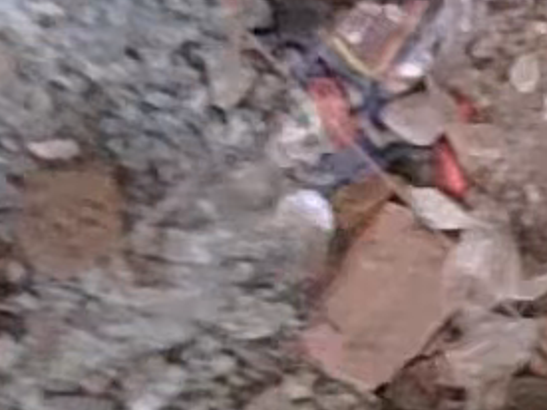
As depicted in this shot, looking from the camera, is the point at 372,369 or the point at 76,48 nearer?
the point at 372,369

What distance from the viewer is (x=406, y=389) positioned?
0.874 meters

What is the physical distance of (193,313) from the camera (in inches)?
35.55

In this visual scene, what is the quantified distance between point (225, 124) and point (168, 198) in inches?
3.01

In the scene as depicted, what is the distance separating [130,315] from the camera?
2.934ft

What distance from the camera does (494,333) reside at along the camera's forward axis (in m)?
0.853

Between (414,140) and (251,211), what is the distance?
5.27 inches

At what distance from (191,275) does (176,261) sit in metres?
0.016

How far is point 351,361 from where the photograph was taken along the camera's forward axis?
85.6cm

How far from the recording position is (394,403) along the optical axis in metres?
0.870

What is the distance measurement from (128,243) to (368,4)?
25.6 cm

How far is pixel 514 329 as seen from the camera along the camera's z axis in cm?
85.2

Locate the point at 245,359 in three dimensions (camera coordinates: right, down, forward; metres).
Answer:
(-0.021, 0.116, 0.898)

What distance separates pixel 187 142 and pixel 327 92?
120 mm

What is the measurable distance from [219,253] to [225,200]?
4.5 cm

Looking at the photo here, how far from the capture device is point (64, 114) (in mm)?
944

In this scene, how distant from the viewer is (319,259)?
88.9 centimetres

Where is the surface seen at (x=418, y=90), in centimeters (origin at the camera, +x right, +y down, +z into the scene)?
(11.1, -8.7, 90.7)

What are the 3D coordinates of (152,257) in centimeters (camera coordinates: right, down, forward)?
(-8.9, 3.9, 88.7)

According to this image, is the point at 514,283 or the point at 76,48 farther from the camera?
the point at 76,48
